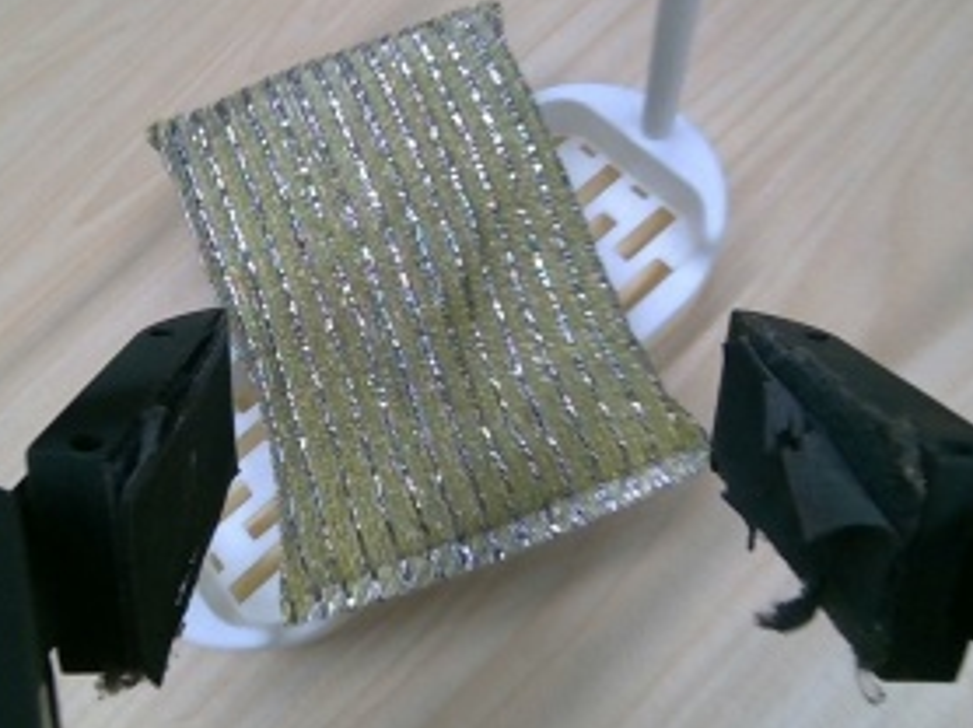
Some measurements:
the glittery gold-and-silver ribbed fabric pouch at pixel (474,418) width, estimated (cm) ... 8.0
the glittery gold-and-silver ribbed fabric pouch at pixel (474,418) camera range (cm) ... 15.9
